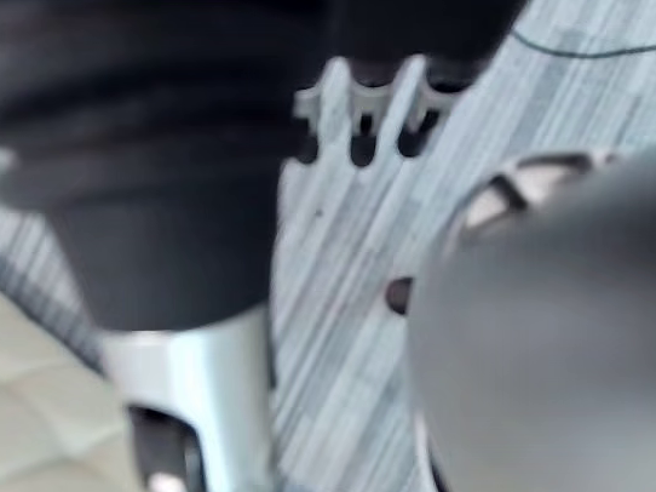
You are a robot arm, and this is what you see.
Which of the spot at (173,52) and the spot at (369,136) is the camera farther from?
Answer: the spot at (369,136)
Need the closer of the spot at (642,78) and the spot at (75,255) to the camera.
Answer: the spot at (75,255)
What is the depth value of the spot at (277,358)?
Answer: about 63.3 cm
Check whether the spot at (35,153) lies at a greater depth than the spot at (384,221).
Answer: no
